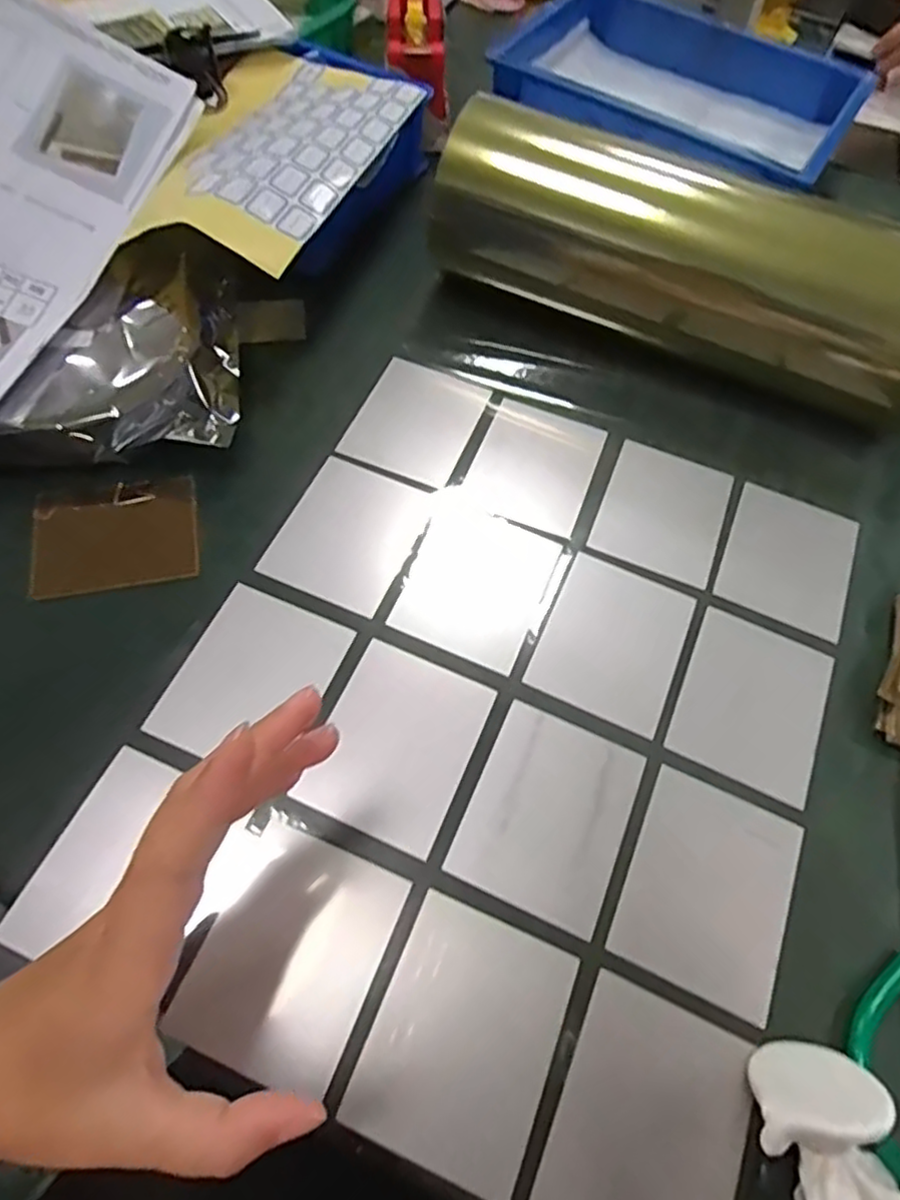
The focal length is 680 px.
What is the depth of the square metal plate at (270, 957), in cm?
32.1
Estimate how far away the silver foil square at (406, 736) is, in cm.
36.9
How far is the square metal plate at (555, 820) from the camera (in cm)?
35.8
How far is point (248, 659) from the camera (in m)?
0.378
